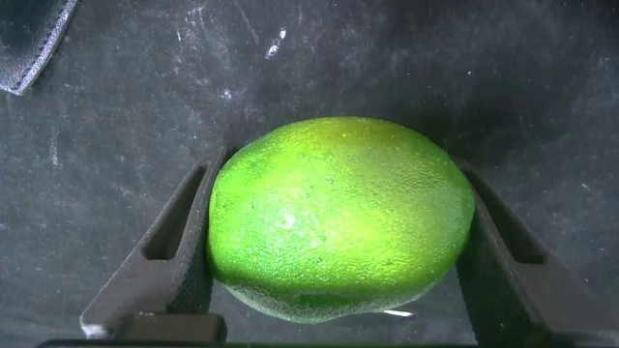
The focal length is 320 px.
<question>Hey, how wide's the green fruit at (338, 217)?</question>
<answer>7.3 cm</answer>
